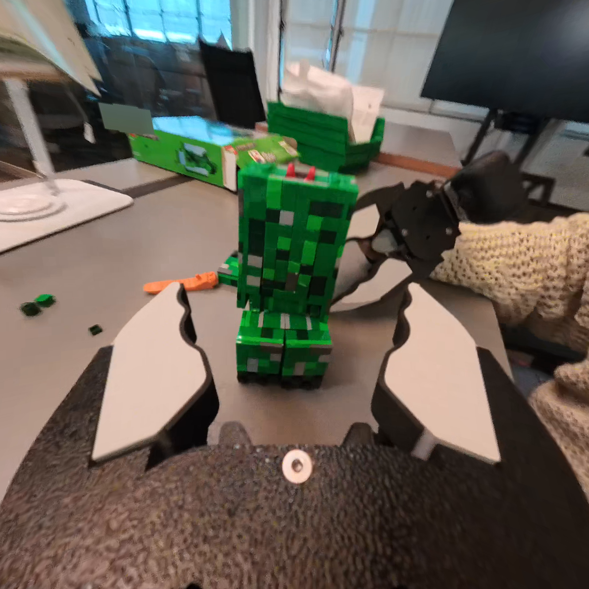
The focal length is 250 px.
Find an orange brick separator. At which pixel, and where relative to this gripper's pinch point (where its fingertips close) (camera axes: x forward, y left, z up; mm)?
(204, 282), offset (123, 98, 4)

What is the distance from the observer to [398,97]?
130.71 inches

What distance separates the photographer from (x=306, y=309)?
0.184 meters

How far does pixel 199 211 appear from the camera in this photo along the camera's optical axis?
1.364 feet

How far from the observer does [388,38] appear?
307.4 cm

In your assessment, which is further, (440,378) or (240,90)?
(240,90)

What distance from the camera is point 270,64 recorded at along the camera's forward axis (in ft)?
11.502

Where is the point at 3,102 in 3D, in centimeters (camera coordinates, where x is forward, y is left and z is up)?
(233.4, 275.1, 181.8)

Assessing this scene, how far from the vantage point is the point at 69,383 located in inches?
7.07

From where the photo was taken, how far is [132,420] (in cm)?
6.1

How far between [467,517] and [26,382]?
260 millimetres

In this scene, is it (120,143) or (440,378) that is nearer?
(440,378)

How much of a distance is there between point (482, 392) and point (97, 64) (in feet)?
13.762

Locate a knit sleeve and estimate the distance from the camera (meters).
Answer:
[510, 255], 0.302 meters

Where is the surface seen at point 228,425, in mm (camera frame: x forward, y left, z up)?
(60, 16, -32)

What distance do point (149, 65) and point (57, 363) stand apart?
13.654 feet

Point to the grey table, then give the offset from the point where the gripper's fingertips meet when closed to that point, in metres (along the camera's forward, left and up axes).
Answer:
(127, 255), offset (0.160, 0.205, 0.039)

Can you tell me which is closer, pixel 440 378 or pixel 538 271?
pixel 440 378

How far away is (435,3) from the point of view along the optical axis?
2.779 metres

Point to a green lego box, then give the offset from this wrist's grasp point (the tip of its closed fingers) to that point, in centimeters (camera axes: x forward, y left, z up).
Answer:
(191, 149), offset (34.6, 20.5, 27.8)

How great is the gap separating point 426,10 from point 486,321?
435.3 centimetres
